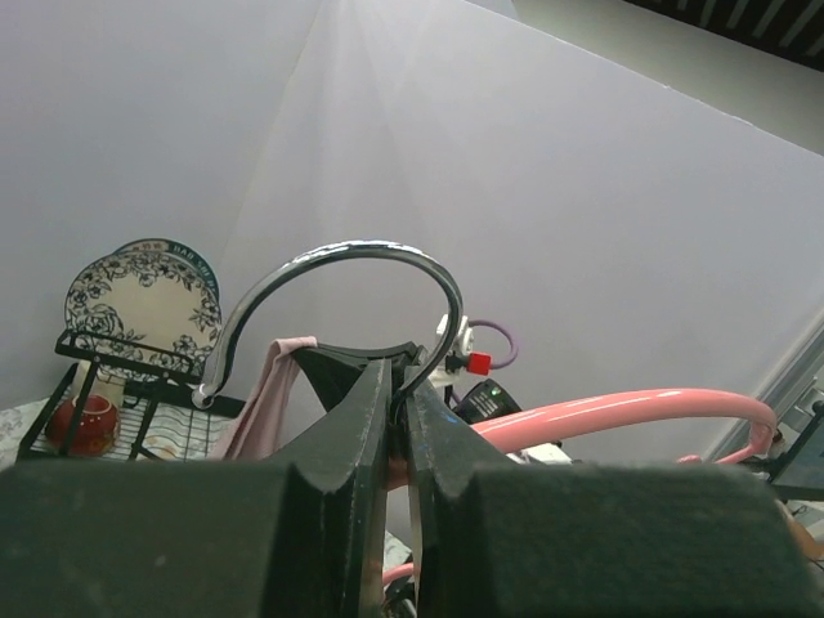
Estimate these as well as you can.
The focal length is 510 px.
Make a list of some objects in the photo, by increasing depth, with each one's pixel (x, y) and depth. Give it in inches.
1. pink cloth: [255, 434], 19.6 in
2. floral plate: [156, 299], 30.0 in
3. red mug: [97, 433], 32.8 in
4. floral plate: [182, 251], 34.4 in
5. black dish rack: [195, 430], 40.4 in

